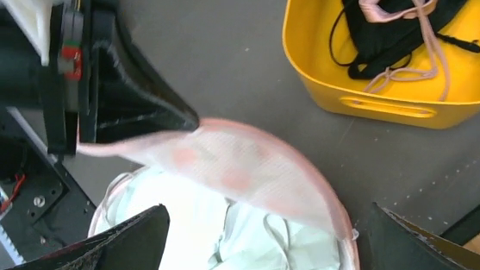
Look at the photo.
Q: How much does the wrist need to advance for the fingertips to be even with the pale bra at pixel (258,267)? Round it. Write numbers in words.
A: six centimetres
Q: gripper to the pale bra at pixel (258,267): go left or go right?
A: left
